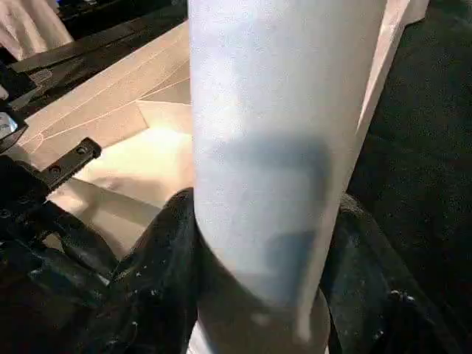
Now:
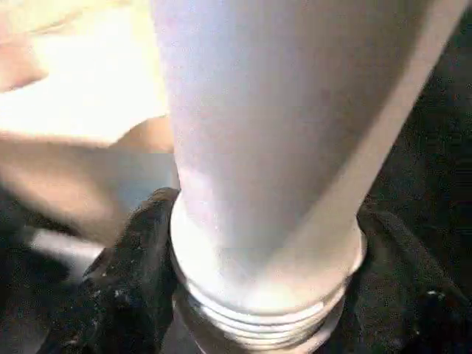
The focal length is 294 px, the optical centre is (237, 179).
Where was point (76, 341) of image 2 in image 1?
on the gripper
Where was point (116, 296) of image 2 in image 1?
on the gripper
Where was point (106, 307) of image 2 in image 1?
on the gripper
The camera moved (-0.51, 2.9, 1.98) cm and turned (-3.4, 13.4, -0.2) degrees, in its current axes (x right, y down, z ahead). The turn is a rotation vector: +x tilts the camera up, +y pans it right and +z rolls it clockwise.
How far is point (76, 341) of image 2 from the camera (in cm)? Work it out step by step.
Same point in image 1: it moves with the camera, so can't triangulate
Depth ~ 5.2 cm
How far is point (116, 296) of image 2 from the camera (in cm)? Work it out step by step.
Same point in image 1: it moves with the camera, so can't triangulate
Depth ~ 5.8 cm
